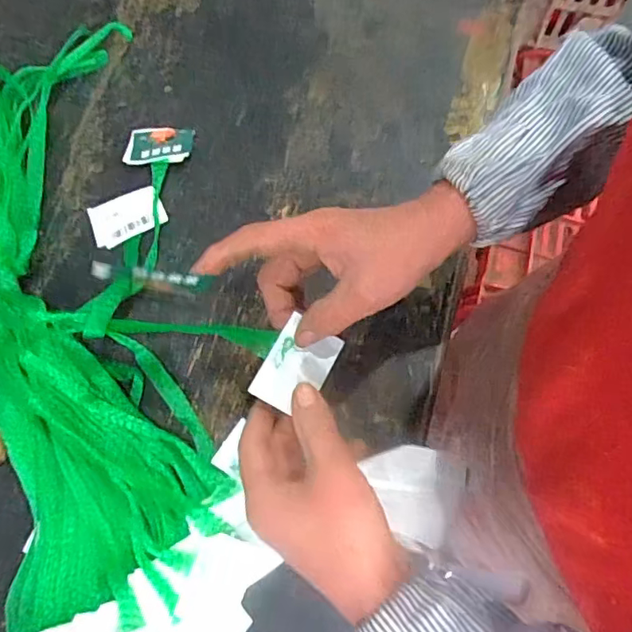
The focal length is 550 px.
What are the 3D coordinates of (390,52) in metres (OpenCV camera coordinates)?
(0.073, -0.258, 0.535)

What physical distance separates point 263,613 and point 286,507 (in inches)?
6.20

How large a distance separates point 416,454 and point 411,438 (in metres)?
0.083

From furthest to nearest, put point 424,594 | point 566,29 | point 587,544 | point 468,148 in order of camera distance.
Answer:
point 566,29, point 468,148, point 424,594, point 587,544

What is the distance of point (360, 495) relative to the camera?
0.969 ft

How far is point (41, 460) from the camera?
1.345ft

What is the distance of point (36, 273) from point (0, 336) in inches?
3.22

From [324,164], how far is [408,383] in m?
0.216

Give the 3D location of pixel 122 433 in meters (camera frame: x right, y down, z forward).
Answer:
(-0.145, 0.088, 0.408)

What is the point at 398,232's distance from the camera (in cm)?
32.7

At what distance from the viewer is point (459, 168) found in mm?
329

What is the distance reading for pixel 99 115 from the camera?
1.745 ft

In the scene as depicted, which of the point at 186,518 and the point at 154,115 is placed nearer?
the point at 186,518

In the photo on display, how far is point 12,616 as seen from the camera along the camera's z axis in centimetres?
38.9

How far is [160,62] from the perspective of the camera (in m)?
0.543

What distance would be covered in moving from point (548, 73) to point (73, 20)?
0.497 meters

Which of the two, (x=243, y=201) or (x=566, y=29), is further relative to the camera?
(x=566, y=29)

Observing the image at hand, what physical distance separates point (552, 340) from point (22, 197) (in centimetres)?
44.4

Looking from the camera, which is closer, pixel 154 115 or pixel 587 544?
pixel 587 544

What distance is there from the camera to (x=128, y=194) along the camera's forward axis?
0.500 metres

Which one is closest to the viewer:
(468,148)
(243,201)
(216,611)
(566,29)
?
(468,148)

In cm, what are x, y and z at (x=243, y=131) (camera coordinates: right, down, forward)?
(-7.0, -17.8, 52.8)

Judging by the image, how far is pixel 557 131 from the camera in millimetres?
312
